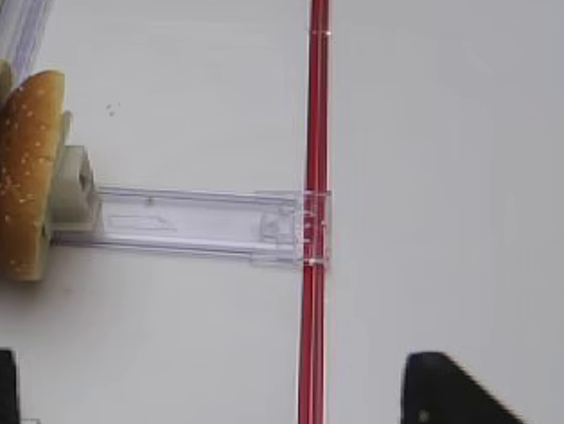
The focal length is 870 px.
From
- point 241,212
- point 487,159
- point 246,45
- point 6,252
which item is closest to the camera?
point 6,252

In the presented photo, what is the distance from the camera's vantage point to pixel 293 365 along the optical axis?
1.221ft

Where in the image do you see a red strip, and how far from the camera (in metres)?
(315,241), 0.408 metres

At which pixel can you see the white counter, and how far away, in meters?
[530,40], 0.494 meters

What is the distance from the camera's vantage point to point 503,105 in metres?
0.47

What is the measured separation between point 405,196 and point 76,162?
0.516ft

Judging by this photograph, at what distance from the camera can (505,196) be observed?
43.0cm

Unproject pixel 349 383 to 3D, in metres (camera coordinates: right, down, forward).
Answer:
(0.027, 0.071, 0.369)

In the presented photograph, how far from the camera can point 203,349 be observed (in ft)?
1.23

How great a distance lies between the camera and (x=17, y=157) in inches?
13.28

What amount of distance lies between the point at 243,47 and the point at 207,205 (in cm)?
11.0

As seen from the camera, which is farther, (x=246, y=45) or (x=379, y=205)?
(x=246, y=45)

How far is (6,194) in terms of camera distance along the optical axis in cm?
33.7

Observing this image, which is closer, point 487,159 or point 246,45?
point 487,159

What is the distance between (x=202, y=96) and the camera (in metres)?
0.46

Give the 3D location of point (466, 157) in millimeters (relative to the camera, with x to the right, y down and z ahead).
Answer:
(91, -27, 444)

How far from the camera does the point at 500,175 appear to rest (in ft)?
1.44

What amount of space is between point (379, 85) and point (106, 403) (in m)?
0.22

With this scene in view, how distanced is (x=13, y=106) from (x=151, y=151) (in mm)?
93
